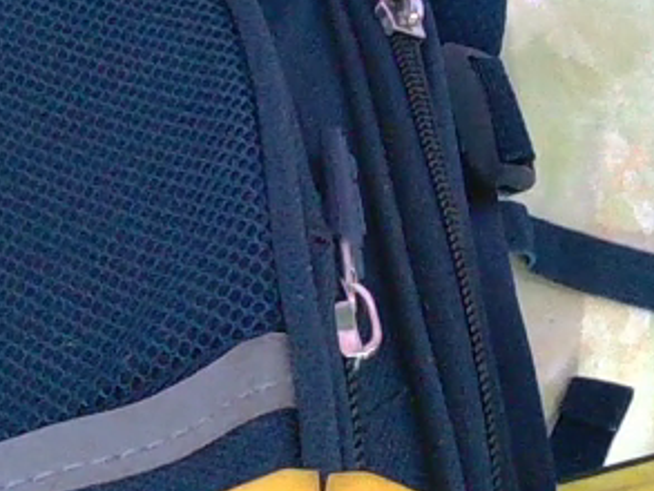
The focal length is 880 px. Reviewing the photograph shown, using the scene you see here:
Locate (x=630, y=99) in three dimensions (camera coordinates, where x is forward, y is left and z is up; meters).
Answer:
(0.373, -0.130, 0.063)

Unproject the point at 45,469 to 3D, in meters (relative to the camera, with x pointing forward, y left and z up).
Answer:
(0.144, 0.046, -0.036)

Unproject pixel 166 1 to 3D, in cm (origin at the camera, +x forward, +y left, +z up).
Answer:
(16.6, 3.1, 4.7)

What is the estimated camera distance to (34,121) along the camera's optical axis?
0.161m

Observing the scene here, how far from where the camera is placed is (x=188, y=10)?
0.165 m

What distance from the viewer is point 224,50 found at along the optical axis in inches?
6.36

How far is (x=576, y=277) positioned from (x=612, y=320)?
0.077 ft

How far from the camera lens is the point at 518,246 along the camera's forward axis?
333 millimetres

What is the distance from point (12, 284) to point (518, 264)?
0.227 meters

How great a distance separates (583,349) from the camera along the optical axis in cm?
34.5

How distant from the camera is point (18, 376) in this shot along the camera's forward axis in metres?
0.149

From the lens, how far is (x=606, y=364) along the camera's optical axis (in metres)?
0.349

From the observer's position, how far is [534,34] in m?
0.357

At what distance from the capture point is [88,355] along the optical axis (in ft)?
0.488
